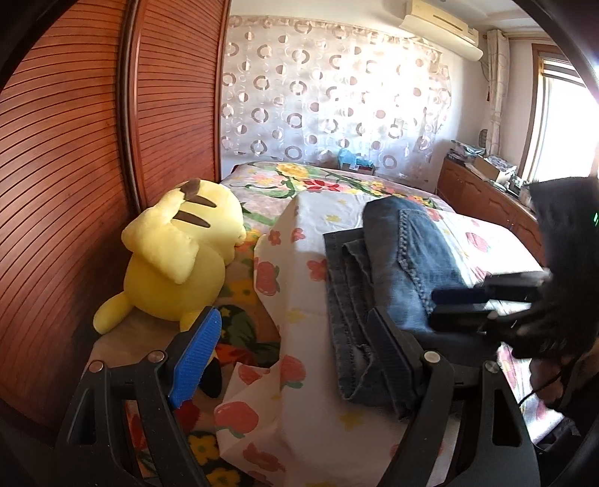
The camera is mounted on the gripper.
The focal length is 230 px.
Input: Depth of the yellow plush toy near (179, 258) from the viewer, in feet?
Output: Looks like 1.2 feet.
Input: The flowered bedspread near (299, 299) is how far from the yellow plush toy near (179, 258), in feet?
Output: Straight line: 0.8 feet.
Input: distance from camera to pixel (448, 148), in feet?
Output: Its depth is about 5.9 feet.
